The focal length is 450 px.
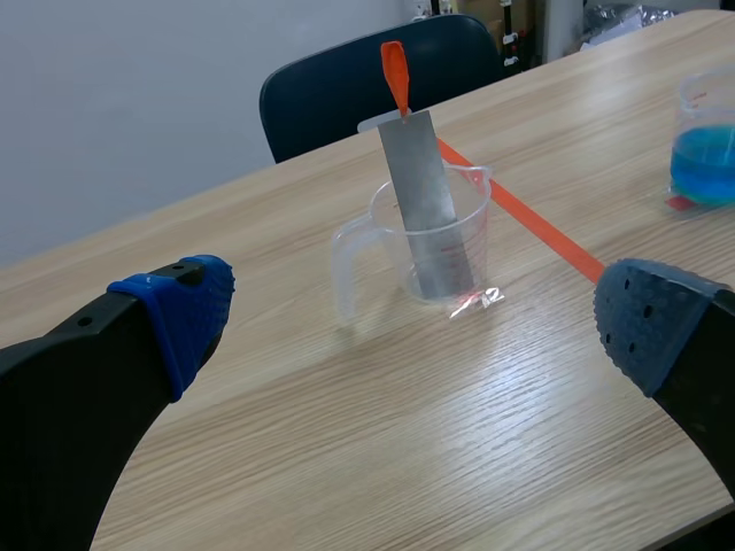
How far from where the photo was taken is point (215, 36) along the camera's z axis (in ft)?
3.82

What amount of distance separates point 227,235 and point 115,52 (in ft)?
2.44

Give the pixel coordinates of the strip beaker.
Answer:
(442,247)

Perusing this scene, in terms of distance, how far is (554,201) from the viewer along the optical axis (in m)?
0.45

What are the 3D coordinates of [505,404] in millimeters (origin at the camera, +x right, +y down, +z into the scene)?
(88, 80, 297)

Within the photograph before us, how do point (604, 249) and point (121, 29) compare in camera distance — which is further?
point (121, 29)

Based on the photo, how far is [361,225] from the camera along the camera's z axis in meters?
0.35

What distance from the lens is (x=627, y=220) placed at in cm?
40.1

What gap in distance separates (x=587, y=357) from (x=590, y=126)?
0.35 metres

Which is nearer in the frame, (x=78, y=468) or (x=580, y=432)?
(x=78, y=468)

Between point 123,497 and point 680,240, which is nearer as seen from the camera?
point 123,497

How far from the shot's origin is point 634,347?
3.85 inches

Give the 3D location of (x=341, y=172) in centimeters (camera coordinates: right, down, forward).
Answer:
(-3.9, -14.6, 59.5)

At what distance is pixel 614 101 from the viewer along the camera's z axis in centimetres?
57.2

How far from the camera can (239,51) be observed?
1228 mm

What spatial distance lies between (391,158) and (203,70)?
101.4cm

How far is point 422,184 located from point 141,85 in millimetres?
970

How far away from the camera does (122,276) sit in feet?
1.74
